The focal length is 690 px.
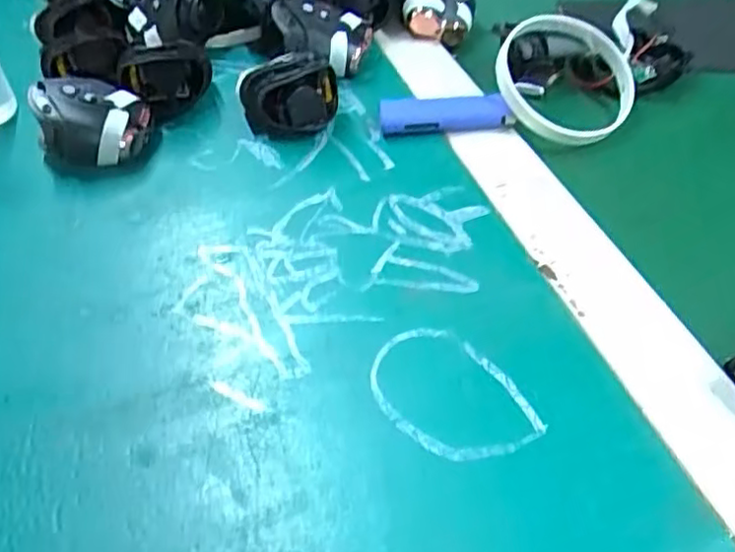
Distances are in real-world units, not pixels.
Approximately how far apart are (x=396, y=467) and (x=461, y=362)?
5.3cm

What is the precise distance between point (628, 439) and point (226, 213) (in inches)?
8.51

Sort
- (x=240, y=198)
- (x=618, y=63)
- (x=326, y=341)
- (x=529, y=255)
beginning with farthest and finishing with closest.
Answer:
(x=618, y=63) → (x=240, y=198) → (x=529, y=255) → (x=326, y=341)

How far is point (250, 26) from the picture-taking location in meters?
0.482

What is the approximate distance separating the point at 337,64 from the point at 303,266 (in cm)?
16.9

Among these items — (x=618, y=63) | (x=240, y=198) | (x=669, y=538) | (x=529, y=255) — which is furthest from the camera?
(x=618, y=63)

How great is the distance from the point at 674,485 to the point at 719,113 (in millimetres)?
269

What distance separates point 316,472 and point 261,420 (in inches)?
1.26

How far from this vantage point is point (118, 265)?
1.085 feet

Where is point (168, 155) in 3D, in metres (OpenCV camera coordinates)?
(-0.116, -0.070, 0.403)

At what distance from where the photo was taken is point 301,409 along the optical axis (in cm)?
26.7

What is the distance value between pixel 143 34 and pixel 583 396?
0.361m

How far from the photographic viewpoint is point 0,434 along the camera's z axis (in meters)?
0.268

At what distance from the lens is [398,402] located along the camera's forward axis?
267 mm

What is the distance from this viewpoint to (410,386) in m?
0.272

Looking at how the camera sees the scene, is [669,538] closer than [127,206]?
Yes

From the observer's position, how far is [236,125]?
40.7cm

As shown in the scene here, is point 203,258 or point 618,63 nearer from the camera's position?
point 203,258

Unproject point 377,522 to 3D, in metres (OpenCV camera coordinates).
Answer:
(0.003, 0.083, 0.233)

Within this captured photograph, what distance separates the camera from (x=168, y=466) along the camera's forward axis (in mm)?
254

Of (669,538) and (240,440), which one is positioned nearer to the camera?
(669,538)

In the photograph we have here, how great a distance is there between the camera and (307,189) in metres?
0.363

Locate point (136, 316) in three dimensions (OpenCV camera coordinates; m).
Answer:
(-0.103, 0.018, 0.308)
